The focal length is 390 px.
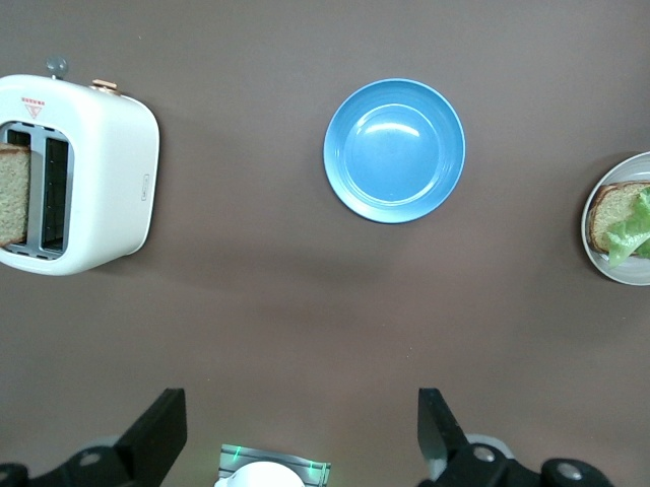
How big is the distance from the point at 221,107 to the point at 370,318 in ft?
1.295

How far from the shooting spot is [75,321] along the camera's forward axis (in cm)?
65.0

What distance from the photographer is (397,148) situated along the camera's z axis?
1.879 feet

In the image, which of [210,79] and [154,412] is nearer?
[154,412]

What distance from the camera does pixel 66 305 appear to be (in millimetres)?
644

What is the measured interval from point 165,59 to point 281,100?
0.580ft

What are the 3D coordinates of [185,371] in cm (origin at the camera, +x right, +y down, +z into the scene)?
(-24.3, 21.1, 66.5)

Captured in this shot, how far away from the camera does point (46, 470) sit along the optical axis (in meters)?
0.715

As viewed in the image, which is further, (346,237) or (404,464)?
(404,464)

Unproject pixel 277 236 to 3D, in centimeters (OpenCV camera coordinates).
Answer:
(-7.9, -1.7, 61.2)

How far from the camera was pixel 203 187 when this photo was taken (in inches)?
23.53

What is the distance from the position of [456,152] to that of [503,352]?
1.103ft

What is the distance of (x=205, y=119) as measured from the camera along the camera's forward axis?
57.6 centimetres

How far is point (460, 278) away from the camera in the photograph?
618mm

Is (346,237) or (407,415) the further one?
(407,415)

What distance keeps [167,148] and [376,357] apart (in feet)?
1.526

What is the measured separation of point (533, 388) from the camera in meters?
0.655
